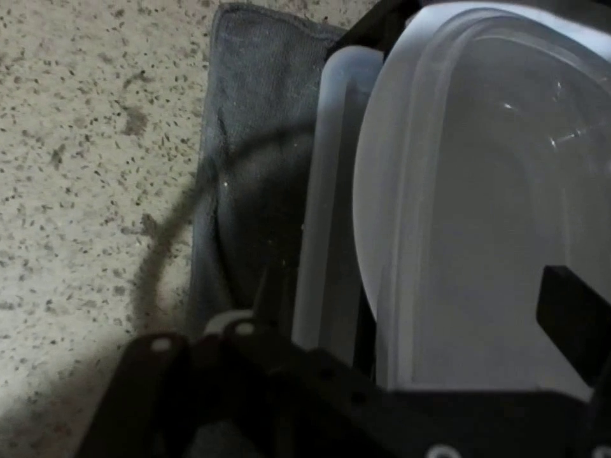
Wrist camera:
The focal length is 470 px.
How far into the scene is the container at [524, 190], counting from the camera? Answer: Estimated at 26.7 centimetres.
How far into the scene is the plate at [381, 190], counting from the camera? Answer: Estimated at 20.8 centimetres.
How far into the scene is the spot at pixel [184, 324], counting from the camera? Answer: Estimated at 27.9 centimetres.
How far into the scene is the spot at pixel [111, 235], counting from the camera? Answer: Estimated at 26.9 centimetres.
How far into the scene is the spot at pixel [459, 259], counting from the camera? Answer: Estimated at 25.7 centimetres.
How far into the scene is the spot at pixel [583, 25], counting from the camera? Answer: Estimated at 24.7 centimetres.
